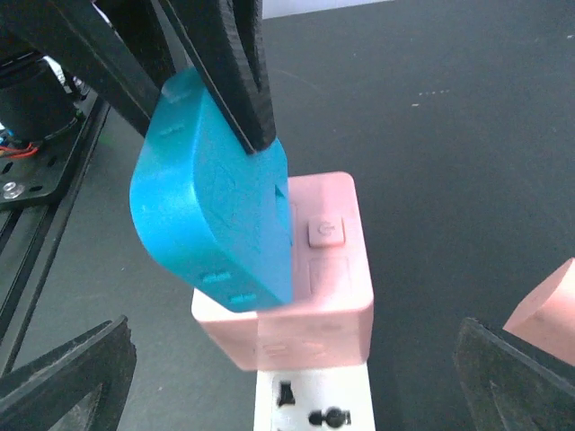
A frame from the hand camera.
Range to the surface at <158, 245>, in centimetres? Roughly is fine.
7 cm.
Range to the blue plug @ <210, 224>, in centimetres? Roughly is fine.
7 cm.
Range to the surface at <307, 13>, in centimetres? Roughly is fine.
51 cm.
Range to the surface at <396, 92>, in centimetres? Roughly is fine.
35 cm.
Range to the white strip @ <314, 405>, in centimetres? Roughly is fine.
14 cm.
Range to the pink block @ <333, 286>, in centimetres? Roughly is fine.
11 cm.
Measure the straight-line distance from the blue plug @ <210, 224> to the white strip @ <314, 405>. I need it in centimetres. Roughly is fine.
My estimate is 11 cm.
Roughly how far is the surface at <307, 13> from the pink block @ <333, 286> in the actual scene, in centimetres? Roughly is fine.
About 51 cm.
